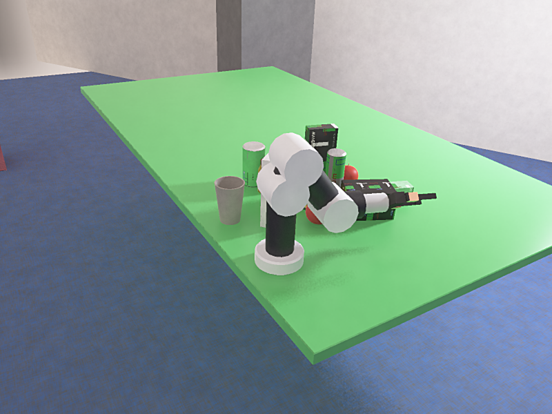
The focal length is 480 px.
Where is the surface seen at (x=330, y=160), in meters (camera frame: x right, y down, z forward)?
(0.150, -0.129, 1.340)

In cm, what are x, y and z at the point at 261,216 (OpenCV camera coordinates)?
(-3.6, 2.4, 122.3)

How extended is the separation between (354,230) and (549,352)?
1113 mm

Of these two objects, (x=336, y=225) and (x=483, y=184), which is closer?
(x=336, y=225)

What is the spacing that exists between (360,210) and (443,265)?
238mm

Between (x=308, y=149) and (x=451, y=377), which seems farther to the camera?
(x=451, y=377)

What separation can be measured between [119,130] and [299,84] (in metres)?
1.013

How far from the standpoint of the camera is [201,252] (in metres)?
2.299

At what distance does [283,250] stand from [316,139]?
18.20 inches

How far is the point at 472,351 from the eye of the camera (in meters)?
1.801

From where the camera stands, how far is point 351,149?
171.7 centimetres

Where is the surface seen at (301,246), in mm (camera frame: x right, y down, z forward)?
(58, 91, 1104)

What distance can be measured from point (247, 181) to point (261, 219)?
227mm

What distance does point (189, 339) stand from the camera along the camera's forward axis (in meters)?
1.805

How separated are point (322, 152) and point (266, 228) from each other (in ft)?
1.501

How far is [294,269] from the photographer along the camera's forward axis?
3.503 feet

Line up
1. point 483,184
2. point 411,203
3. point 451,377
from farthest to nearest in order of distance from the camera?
point 451,377, point 483,184, point 411,203

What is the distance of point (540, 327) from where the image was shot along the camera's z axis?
1928 millimetres

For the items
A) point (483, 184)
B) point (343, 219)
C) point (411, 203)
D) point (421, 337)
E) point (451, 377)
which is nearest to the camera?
point (343, 219)

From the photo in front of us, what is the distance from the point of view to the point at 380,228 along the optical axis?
1.255 metres

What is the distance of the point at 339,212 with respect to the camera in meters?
1.056

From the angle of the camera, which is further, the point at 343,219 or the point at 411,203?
the point at 411,203

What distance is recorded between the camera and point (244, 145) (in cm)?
139.5
